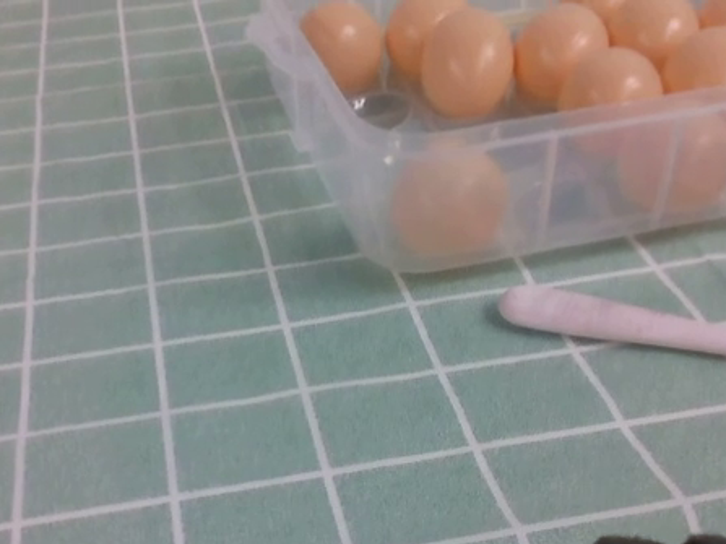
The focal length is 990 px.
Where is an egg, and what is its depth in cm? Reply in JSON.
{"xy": [466, 52], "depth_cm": 42.8}
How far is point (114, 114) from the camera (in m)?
0.52
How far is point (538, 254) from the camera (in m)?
0.39
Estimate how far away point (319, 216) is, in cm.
42.2
